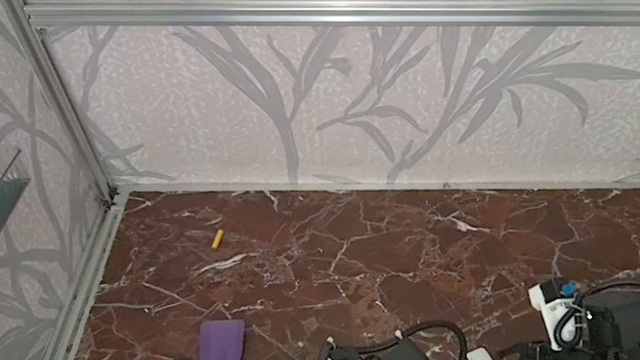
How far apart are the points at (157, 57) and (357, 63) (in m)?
0.351
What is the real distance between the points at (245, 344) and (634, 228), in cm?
77.7
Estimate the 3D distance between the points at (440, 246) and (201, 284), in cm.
45.3
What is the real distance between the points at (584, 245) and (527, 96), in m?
0.305
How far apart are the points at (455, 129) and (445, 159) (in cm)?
7.7
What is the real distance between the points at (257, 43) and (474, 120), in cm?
43.2
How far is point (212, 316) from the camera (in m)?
1.061
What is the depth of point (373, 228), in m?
1.190
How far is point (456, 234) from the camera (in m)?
1.178
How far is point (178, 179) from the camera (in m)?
1.283
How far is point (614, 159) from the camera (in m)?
1.252
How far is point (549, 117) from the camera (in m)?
1.173
